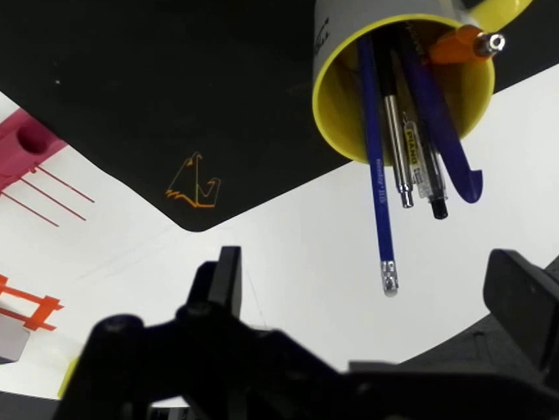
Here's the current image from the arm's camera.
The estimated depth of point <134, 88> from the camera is 0.351 m.
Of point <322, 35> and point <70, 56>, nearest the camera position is point <322, 35>.
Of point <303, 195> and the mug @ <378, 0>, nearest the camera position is the mug @ <378, 0>.
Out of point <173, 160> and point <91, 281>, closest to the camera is point <173, 160>.
